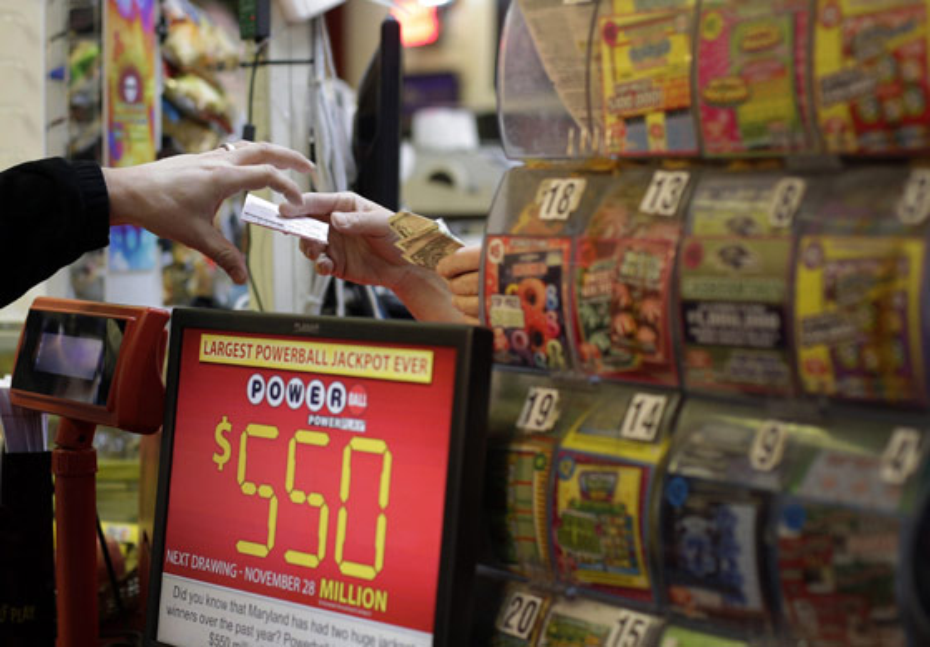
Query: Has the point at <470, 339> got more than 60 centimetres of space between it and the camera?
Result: yes
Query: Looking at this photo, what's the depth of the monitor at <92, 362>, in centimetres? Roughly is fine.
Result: Roughly 168 centimetres from the viewpoint.
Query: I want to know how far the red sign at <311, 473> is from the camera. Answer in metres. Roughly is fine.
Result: It's 1.48 metres away.
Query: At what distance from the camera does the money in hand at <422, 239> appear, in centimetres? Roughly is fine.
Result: 165 centimetres, roughly.
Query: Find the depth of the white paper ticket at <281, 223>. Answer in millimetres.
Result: Close to 1710 millimetres.
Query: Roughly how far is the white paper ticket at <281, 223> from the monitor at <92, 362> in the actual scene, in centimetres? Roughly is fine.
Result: About 23 centimetres apart.
